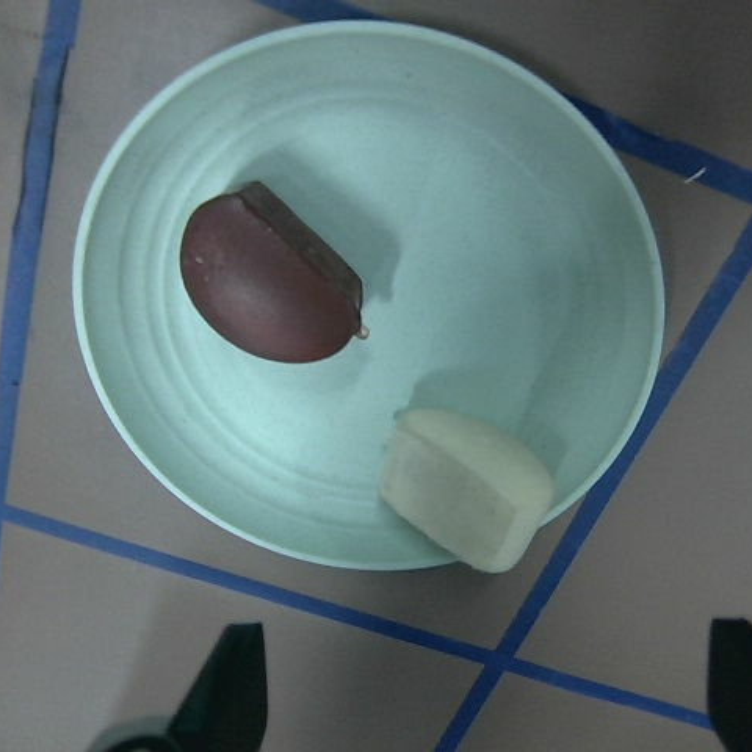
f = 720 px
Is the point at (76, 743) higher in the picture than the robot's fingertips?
no
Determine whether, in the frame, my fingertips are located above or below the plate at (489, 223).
below
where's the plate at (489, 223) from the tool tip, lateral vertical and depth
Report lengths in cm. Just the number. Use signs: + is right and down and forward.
[1.0, -10.1, 10.0]
